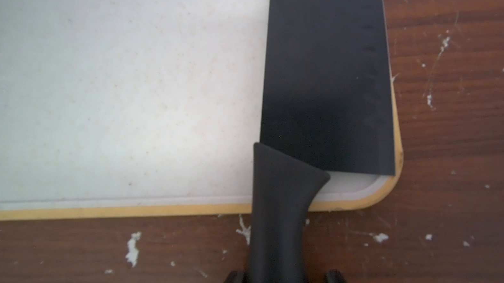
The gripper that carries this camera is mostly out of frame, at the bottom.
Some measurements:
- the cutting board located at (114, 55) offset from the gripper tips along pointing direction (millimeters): 75
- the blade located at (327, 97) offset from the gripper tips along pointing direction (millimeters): 51
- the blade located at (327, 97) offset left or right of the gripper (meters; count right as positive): 0.026
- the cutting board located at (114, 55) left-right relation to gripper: left
